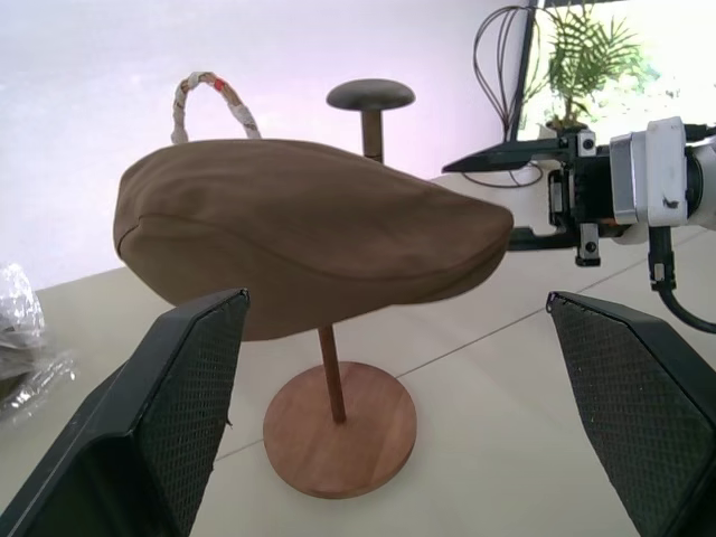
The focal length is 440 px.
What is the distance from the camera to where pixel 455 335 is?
48.6 cm

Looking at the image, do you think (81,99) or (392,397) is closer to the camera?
(392,397)

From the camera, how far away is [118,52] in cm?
63.1

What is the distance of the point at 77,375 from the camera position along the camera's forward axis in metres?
0.462

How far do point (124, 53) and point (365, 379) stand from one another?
0.582 meters

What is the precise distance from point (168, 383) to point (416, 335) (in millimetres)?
439

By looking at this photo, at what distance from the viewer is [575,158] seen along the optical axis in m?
0.262

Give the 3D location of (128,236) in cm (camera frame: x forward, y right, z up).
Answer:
(21.2, -11.0, 1.7)

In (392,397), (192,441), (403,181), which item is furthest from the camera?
(392,397)

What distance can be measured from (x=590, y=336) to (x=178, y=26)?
29.17 inches

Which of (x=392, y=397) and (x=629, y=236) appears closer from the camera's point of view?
(x=629, y=236)

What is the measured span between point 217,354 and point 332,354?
0.292 m

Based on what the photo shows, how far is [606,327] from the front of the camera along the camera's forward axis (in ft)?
0.270

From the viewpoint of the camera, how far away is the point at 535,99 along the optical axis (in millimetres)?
877

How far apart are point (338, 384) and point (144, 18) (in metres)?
0.591

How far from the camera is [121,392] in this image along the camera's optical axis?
6.2cm

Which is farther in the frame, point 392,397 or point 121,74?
point 121,74

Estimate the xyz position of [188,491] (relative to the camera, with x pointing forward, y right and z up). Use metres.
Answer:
(0.071, -0.027, -0.035)

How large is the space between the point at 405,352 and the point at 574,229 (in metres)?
0.237

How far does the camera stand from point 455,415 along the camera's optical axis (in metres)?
0.398

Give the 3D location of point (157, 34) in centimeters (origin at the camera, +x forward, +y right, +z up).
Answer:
(64.1, -29.0, 34.8)

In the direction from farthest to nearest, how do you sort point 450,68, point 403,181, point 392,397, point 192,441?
point 450,68 > point 392,397 > point 403,181 > point 192,441

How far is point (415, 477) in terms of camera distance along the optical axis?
1.156 ft
